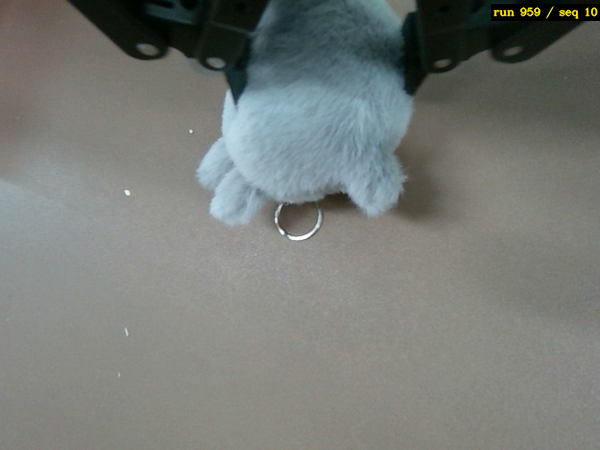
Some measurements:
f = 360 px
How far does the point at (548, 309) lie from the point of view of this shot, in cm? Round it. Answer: roughly 13 centimetres
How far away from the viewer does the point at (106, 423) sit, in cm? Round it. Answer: roughly 20 centimetres
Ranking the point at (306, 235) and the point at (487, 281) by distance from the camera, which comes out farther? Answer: the point at (306, 235)
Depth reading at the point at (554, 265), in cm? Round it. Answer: roughly 13 centimetres
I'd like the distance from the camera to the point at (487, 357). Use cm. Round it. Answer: roughly 14 centimetres
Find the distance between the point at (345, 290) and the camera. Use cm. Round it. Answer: roughly 16 centimetres
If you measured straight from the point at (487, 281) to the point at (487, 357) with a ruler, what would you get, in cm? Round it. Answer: roughly 3 centimetres
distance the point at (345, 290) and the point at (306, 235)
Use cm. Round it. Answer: roughly 3 centimetres
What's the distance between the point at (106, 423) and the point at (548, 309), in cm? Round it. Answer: roughly 22 centimetres
